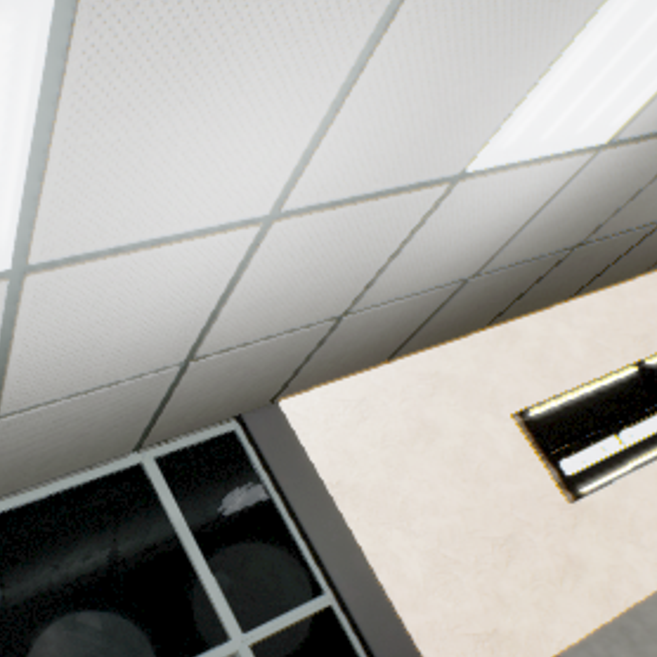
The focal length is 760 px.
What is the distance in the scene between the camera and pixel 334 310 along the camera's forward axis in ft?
13.6

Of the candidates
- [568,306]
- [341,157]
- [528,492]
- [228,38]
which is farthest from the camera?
[568,306]

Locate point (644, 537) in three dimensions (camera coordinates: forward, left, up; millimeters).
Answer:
(5865, -2216, -1554)

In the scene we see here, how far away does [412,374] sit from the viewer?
18.8ft

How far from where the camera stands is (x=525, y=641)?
192 inches

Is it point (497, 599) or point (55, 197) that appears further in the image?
point (497, 599)

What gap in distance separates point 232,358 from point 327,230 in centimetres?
94

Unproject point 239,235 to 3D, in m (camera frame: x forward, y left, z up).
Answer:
(2.91, 0.34, 0.33)

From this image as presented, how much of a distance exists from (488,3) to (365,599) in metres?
3.14

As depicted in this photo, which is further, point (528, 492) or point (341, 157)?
point (528, 492)

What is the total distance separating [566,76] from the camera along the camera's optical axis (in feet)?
11.0

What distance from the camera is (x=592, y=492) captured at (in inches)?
228

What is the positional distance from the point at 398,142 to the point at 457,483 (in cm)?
296

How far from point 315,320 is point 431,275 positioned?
75 cm

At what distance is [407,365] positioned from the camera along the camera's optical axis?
5764 millimetres

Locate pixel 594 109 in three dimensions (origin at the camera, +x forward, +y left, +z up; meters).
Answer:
(3.78, -1.06, 0.86)

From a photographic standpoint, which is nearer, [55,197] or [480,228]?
[55,197]

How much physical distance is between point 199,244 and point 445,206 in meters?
1.38

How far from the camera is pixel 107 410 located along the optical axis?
3.58 metres

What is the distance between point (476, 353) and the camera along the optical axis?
6.16m

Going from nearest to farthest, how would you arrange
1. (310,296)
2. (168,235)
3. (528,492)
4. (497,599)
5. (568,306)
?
(168,235), (310,296), (497,599), (528,492), (568,306)

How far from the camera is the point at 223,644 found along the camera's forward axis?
13.0 feet

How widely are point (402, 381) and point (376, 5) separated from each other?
3.58 metres
